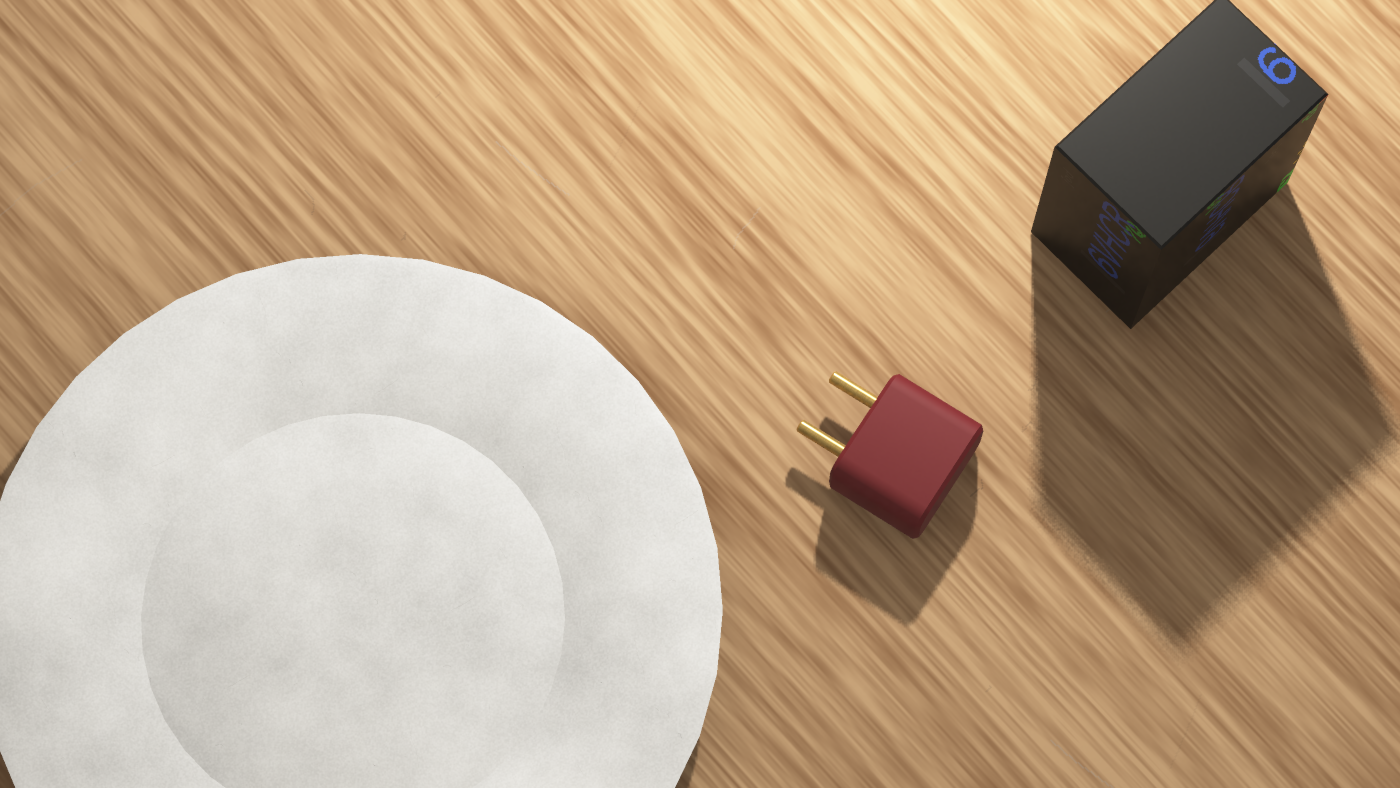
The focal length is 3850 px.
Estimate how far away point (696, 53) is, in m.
1.260
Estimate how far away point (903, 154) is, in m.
1.251
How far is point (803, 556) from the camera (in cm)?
121.3
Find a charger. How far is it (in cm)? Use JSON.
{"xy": [899, 452], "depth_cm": 119.8}
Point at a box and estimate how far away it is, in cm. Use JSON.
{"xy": [1176, 160], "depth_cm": 116.3}
